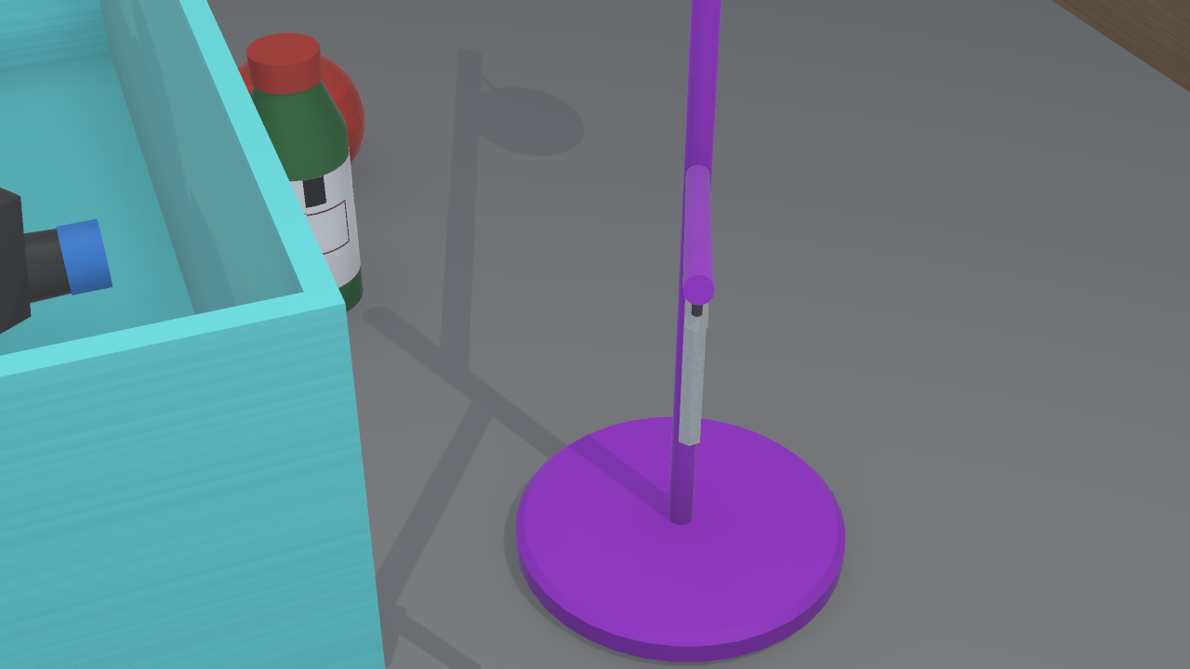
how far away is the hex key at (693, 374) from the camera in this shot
about 41.3cm

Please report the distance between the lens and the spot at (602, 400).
about 66.9cm

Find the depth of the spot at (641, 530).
about 58.6cm

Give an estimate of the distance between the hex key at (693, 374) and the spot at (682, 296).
about 11.8cm

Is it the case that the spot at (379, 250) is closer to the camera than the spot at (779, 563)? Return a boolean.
false

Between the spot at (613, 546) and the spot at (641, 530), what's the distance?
about 1.4cm

